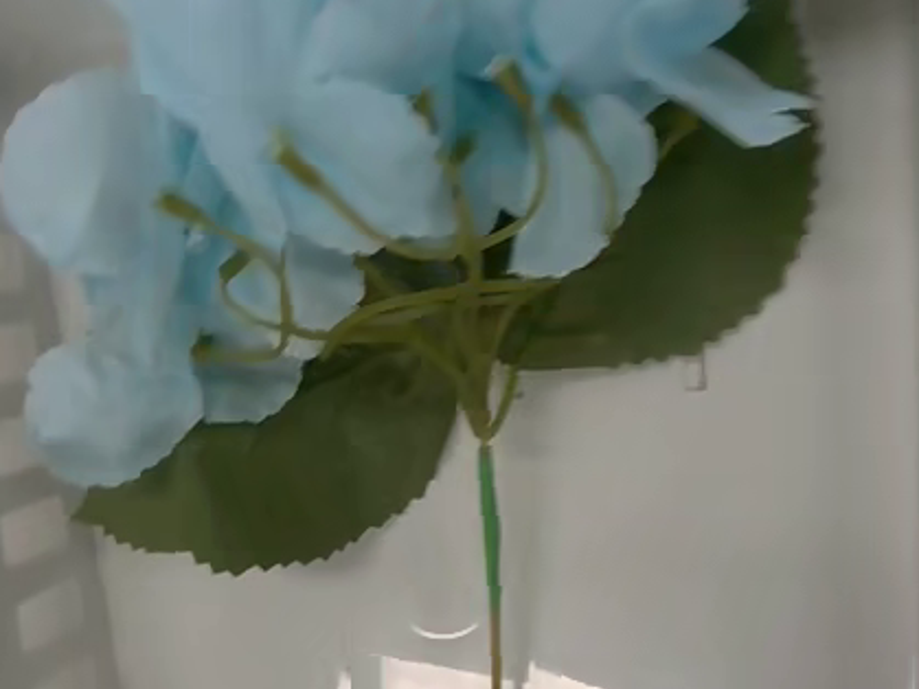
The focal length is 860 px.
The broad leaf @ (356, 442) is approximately 3.9 centimetres in width.
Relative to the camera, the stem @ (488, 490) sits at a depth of 23.1 centimetres.
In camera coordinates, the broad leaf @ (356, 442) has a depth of 22.7 centimetres.
